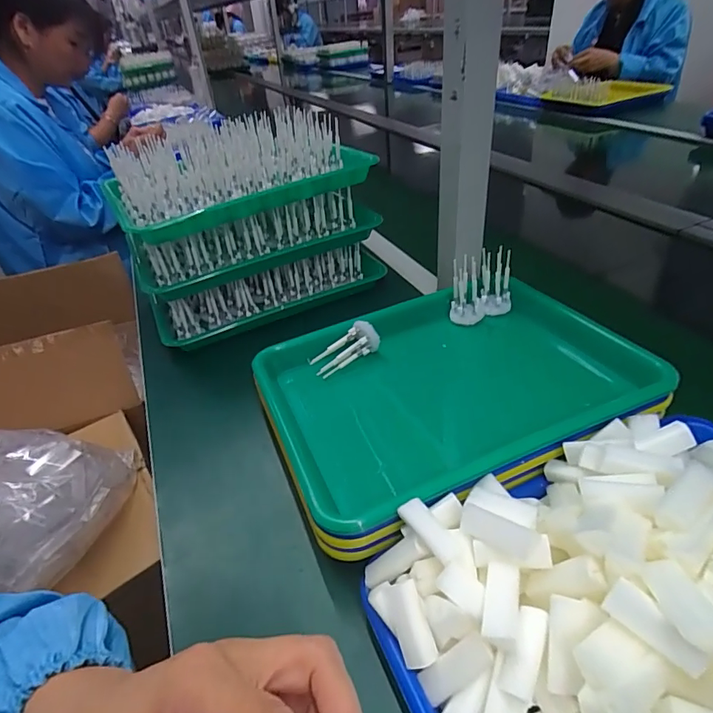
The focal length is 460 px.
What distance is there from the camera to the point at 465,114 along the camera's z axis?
48.6 centimetres

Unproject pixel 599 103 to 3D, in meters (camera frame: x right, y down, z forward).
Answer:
(0.759, -0.795, 1.451)

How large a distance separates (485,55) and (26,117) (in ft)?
3.325

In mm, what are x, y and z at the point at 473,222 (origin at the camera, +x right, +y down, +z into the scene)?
(157, -180, 619)

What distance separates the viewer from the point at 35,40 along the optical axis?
977 millimetres

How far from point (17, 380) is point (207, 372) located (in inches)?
19.51

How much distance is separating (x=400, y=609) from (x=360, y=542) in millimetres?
53

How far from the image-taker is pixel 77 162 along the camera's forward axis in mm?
1083

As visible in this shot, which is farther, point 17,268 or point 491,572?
point 17,268

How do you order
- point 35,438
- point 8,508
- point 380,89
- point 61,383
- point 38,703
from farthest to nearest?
point 380,89, point 61,383, point 35,438, point 8,508, point 38,703

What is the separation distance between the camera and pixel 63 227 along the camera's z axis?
107.8 centimetres

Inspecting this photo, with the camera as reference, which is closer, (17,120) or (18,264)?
(17,120)

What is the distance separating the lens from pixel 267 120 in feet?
2.160

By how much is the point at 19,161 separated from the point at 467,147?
941 mm

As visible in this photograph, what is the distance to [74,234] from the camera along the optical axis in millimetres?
1107

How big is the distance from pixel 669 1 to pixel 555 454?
6.480ft

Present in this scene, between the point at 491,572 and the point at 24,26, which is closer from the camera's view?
the point at 491,572

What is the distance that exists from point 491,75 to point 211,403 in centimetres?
46.5

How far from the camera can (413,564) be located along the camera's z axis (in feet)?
0.993

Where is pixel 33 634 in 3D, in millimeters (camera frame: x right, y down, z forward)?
(-174, 150, 243)

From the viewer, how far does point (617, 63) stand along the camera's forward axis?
159.4 cm

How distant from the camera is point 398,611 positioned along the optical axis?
0.941ft

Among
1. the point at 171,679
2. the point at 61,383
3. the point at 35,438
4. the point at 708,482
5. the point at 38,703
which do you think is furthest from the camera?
the point at 61,383
